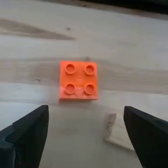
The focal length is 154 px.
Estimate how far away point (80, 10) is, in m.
0.165
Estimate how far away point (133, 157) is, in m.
0.141
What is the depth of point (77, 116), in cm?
14.1
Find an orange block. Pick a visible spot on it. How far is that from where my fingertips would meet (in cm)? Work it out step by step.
Where the fingertips would meet: pixel (88, 111), depth ≈ 10.9 cm
Orange block: pixel (79, 81), depth ≈ 12.7 cm
Forward = object depth - fingertip depth = 12.7 - 10.9 = 1.8 cm
Right of the fingertips ≈ -0.6 cm
Down from the fingertips ≈ -2.1 cm
Total distance = sqrt(forward^2 + right^2 + down^2) = sqrt(1.8^2 + (-0.6)^2 + (-2.1)^2) = 2.8 cm
